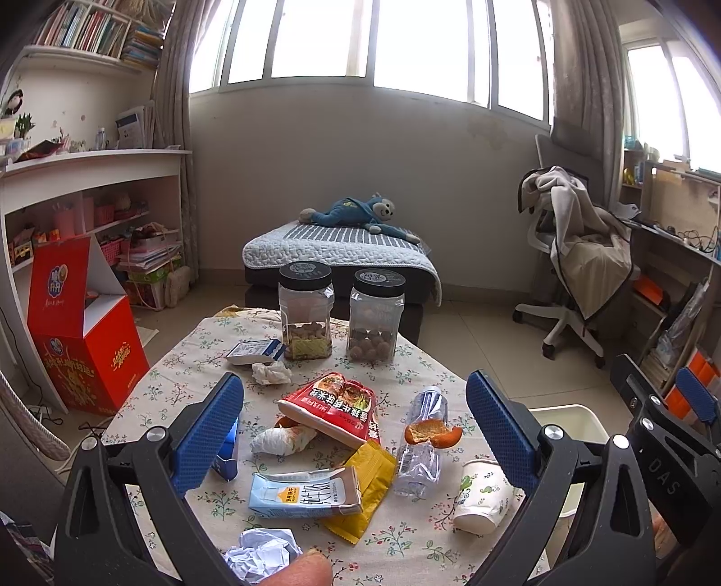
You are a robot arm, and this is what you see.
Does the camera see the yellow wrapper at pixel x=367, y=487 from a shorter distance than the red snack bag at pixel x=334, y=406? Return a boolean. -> True
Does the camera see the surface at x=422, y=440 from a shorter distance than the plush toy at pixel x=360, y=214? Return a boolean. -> True
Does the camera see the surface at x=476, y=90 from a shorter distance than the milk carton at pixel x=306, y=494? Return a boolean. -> False
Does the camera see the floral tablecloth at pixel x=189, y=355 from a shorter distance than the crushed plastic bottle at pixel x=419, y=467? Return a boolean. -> False
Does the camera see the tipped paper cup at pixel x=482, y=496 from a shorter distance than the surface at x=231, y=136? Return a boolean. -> True
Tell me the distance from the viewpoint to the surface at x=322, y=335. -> Approximately 498 millimeters
